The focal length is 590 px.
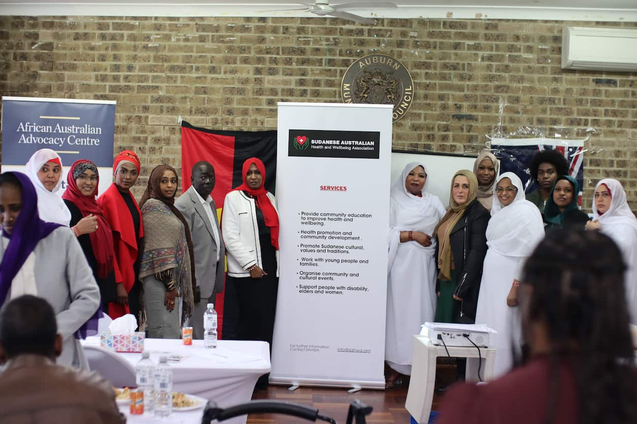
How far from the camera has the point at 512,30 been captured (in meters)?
5.71

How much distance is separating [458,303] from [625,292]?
153 inches

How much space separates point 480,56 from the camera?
5.72 meters

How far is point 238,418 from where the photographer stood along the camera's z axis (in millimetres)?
2603

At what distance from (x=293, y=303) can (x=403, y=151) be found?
1.63 m

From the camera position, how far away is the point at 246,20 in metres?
5.79

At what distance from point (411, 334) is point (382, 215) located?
101cm

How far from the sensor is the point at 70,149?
4963 mm

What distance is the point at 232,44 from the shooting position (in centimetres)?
580

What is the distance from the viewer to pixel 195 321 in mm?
4229

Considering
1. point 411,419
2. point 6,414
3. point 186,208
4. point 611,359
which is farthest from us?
point 186,208

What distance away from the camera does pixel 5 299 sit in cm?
196

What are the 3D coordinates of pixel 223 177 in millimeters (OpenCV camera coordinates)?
(-839, -310, 5239)

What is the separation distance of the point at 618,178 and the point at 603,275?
5.46 m

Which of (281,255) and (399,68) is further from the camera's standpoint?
(399,68)

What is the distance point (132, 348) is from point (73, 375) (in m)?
1.52

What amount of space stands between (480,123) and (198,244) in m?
3.04

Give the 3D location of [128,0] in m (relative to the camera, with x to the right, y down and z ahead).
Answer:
(-1.84, -2.05, 5.74)

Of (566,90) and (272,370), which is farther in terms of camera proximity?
(566,90)

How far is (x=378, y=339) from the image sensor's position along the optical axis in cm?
453

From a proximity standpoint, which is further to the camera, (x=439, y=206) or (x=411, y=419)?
(x=439, y=206)

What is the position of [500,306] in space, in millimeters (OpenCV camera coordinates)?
(1296, 674, 4185)

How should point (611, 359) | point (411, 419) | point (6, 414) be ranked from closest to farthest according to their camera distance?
point (611, 359), point (6, 414), point (411, 419)
